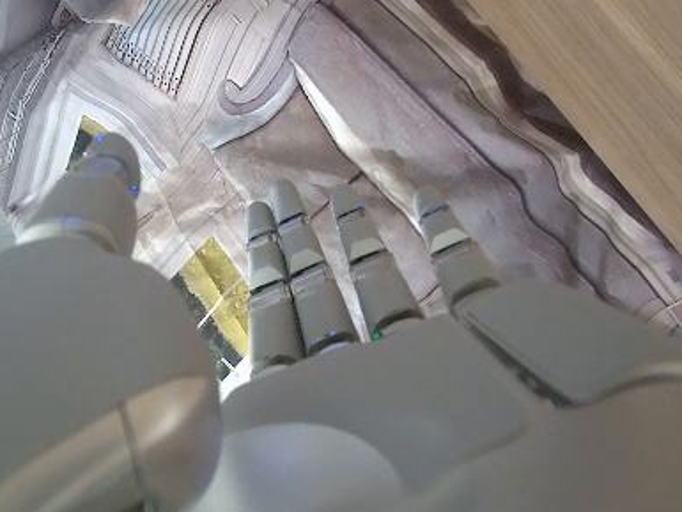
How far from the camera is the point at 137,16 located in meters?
0.563

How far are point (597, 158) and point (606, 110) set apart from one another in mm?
100

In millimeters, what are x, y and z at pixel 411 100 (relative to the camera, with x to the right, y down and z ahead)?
(87, -182, 513)

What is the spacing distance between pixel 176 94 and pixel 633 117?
586mm

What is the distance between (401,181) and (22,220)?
28.48 inches

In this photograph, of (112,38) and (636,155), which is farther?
(112,38)

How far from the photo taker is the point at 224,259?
0.530 meters

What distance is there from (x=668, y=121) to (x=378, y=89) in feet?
0.961

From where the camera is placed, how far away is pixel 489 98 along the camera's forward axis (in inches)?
20.32

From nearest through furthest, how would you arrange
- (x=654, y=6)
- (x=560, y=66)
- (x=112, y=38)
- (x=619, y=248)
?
(x=654, y=6), (x=560, y=66), (x=619, y=248), (x=112, y=38)

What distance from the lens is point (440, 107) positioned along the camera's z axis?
1.662 ft

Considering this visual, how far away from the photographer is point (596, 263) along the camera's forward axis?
20.34 inches

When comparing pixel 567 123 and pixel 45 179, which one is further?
pixel 45 179

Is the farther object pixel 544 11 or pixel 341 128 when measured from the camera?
pixel 341 128

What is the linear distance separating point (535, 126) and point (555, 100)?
0.109ft

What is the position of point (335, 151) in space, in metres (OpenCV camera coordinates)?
(-0.010, -0.135, 0.556)

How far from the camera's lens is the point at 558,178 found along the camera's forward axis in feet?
1.717

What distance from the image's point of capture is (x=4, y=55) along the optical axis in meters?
0.693

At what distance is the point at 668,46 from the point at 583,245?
248 millimetres

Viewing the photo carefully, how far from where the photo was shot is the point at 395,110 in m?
0.526

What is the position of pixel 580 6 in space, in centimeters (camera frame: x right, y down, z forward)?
(20.5, -20.0, 36.8)

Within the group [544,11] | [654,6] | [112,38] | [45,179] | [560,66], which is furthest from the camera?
[45,179]

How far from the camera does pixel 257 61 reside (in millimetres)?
551
